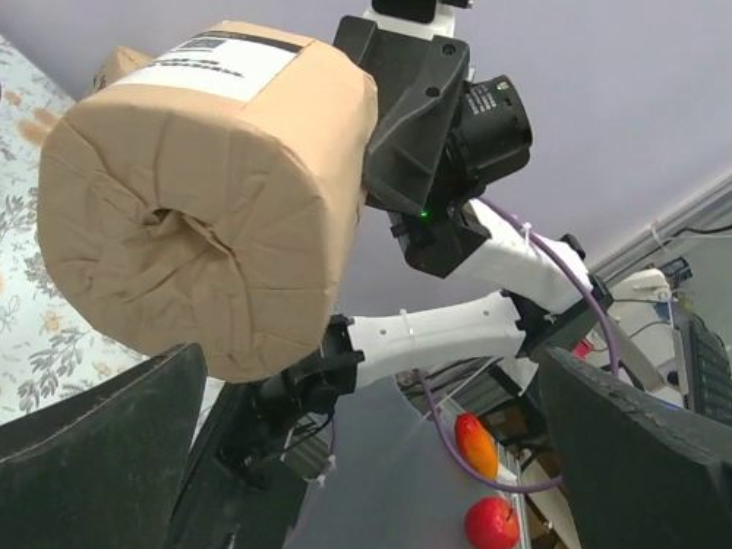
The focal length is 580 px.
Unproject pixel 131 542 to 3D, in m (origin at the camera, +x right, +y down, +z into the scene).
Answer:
(-0.044, 0.050, 0.105)

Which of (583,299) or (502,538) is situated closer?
(583,299)

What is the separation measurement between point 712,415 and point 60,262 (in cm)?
78.6

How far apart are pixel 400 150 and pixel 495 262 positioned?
0.25m

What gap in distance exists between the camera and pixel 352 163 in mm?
213

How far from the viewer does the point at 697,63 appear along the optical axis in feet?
2.29

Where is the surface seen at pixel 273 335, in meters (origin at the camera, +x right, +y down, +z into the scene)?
(-0.032, 0.021, 0.198)

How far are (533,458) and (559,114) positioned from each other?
1.77 metres

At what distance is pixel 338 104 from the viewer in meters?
0.21

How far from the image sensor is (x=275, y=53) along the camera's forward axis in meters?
0.21

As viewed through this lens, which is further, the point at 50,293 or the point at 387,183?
the point at 50,293

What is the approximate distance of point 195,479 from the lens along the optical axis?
54.3 cm

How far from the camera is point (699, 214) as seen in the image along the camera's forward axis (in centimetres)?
75.9

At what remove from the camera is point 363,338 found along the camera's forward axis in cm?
60.7

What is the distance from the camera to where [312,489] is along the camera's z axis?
0.65m

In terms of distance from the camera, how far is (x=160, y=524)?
4.73 inches

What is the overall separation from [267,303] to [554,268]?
1.390 feet

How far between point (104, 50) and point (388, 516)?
0.72 metres

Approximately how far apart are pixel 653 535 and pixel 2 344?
535mm

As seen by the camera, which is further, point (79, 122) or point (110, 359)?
point (110, 359)

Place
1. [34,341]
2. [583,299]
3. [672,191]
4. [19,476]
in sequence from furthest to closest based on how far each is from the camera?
[672,191], [583,299], [34,341], [19,476]

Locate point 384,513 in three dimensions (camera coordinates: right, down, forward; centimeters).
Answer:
(2.3, 30.2, 71.9)

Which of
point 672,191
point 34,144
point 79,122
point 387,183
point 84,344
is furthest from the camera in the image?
point 672,191
